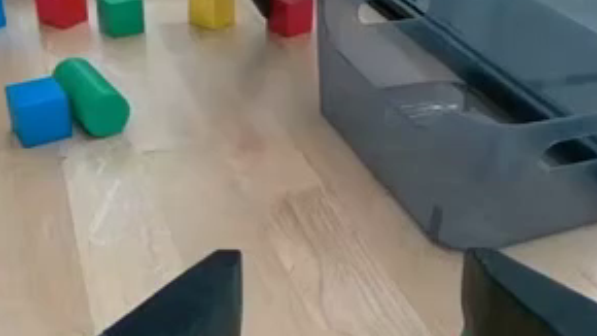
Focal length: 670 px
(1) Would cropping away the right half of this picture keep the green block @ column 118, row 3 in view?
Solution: Yes
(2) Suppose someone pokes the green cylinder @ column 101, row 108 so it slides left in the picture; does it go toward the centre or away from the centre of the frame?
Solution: Away from the centre
